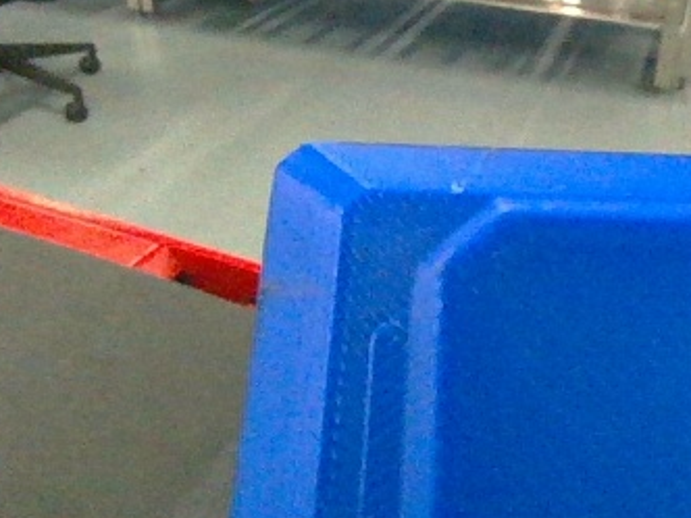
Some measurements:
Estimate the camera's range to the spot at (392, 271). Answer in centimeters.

Approximately 7.0 centimeters.

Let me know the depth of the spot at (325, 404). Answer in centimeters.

Approximately 7.1 centimeters.

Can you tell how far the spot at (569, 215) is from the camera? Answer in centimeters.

Approximately 6.3 centimeters.

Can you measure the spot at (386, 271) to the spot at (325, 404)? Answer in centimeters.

Approximately 1.2 centimeters.

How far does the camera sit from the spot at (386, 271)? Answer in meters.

Approximately 0.070 meters.

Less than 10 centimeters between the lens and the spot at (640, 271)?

Yes.

